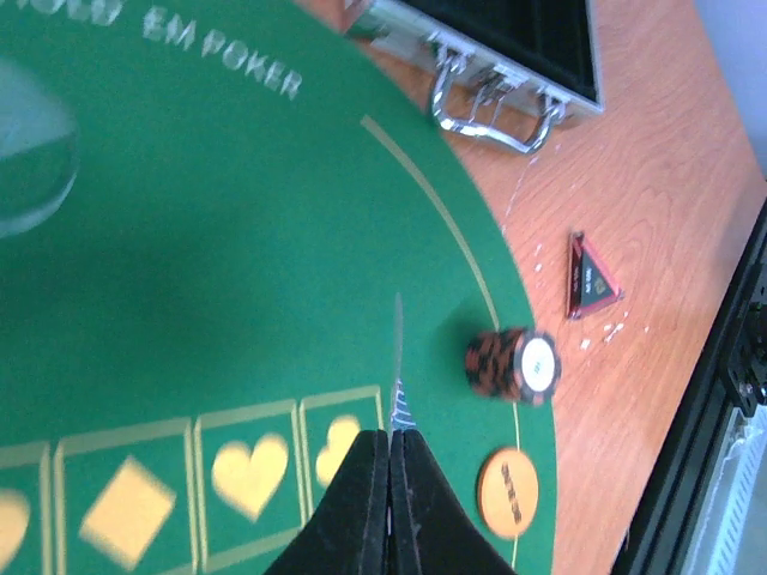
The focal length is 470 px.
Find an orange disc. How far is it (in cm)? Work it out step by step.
Location: (507, 485)
Opposite edges: (508, 448), (508, 538)
Span in pixels = 538 − 448 = 90 px
Physical span ≈ 4.9 cm
Distance from the camera = focal length × physical span / span in pixels = 470 × 4.9 / 90 = 25.6 cm
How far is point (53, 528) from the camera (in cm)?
15.4
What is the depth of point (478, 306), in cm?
28.3
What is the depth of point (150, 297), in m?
0.181
